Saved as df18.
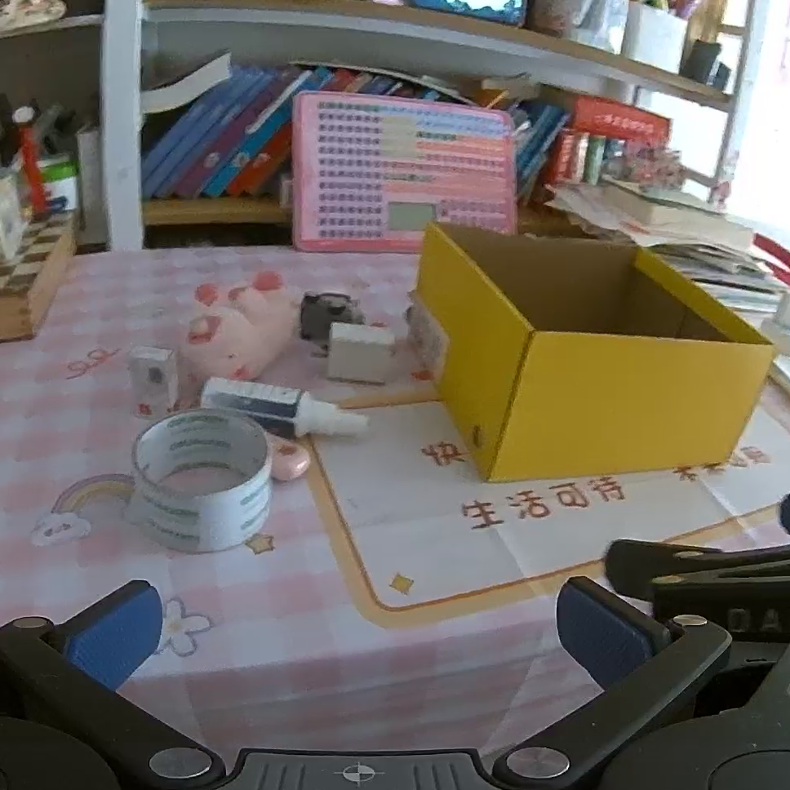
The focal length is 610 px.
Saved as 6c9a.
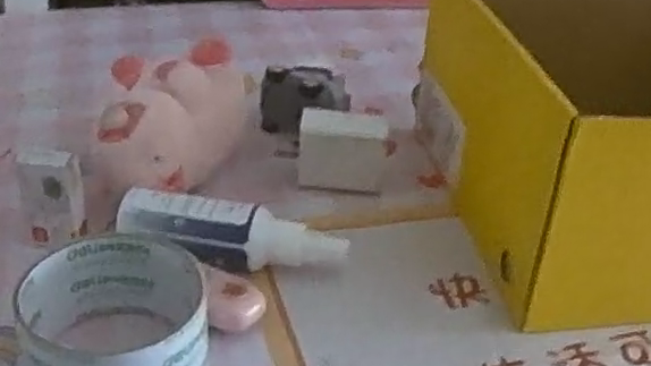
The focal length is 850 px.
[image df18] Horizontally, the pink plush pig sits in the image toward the left.
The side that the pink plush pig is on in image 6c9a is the left.
